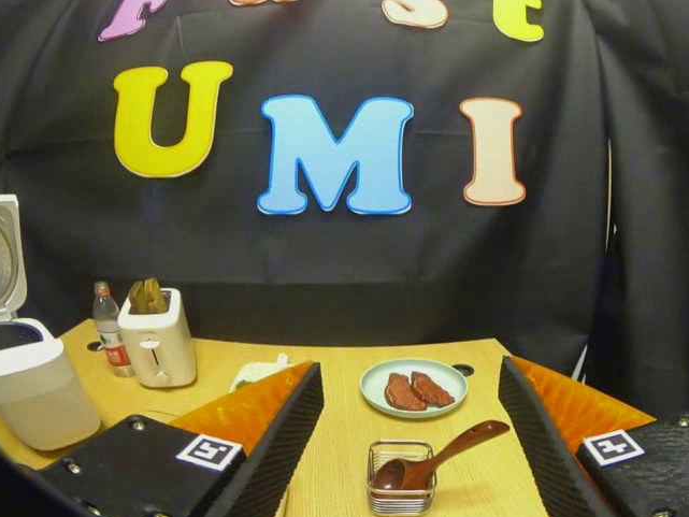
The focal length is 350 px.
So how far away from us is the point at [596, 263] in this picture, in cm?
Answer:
76.8
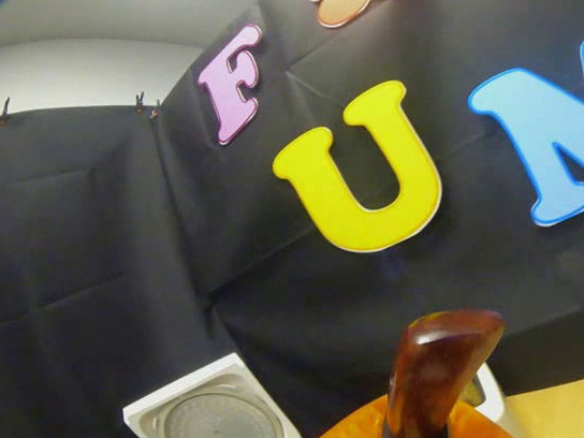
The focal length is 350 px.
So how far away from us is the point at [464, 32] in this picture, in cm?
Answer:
50.4
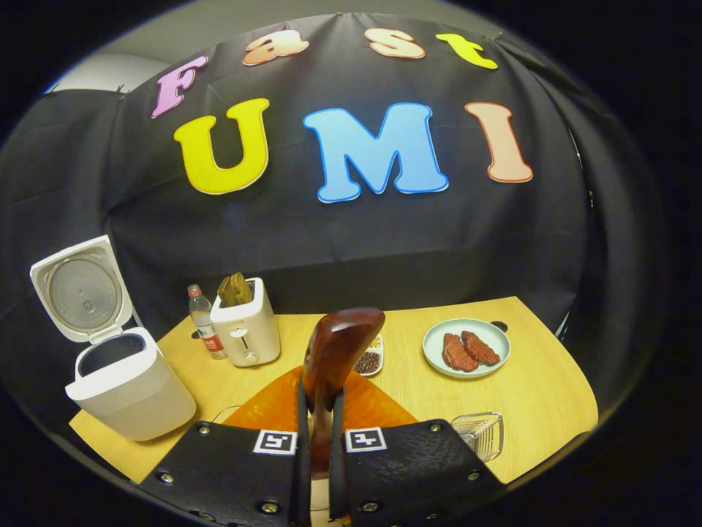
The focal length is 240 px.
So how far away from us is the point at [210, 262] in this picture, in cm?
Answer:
66.4
